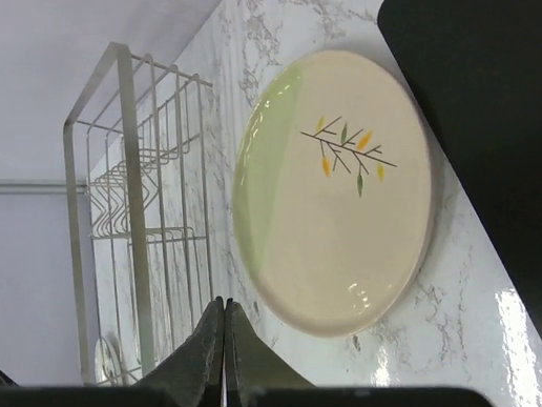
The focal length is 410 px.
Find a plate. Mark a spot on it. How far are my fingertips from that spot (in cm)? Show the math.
Where the fingertips would meet: pixel (225, 310), depth ≈ 14.9 cm
Plate: pixel (332, 181), depth ≈ 30.6 cm
Forward = object depth - fingertip depth = 30.6 - 14.9 = 15.7 cm
Right of the fingertips ≈ 7.7 cm
Down from the fingertips ≈ -7.4 cm
Straight-line distance = √(forward² + right² + down²) = √(15.7² + 7.7² + (-7.4)²) = 19.0 cm
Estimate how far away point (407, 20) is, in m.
0.243
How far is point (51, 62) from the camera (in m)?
0.501
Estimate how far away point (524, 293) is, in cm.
19.7
